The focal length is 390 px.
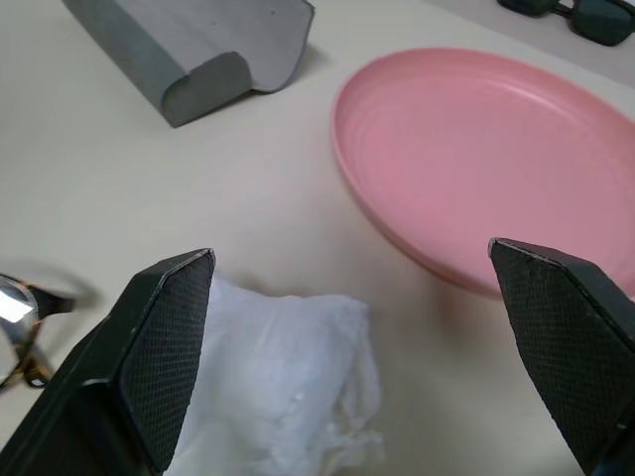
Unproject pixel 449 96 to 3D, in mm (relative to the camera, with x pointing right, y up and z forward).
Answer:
(94, 98, 270)

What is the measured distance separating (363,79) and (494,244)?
18.0 cm

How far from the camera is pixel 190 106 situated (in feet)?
0.738

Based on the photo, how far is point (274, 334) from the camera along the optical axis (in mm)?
123

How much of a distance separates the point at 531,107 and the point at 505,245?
227mm

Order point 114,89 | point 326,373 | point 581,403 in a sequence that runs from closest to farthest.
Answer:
point 581,403 < point 326,373 < point 114,89

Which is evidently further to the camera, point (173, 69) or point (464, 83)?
point (464, 83)

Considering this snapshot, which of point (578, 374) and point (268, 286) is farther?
point (268, 286)

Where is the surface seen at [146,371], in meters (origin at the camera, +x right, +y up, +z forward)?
(-0.027, -0.022, 0.064)

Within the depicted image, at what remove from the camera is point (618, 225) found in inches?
8.31

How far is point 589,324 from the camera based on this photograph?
0.065 metres

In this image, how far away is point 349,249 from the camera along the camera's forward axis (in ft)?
0.615

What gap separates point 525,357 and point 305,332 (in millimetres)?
62

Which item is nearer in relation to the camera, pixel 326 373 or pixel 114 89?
pixel 326 373

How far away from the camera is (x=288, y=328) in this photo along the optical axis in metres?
0.124

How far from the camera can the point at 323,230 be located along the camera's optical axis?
0.631 feet

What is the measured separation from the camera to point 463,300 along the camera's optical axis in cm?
17.4

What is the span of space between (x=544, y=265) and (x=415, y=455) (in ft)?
0.274

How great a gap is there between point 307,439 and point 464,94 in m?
0.252

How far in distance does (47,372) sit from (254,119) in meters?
0.168

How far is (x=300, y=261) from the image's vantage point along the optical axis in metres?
0.180

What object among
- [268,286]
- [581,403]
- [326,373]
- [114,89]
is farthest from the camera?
[114,89]

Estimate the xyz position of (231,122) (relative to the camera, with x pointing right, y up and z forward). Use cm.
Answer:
(-4.9, 7.0, 23.6)
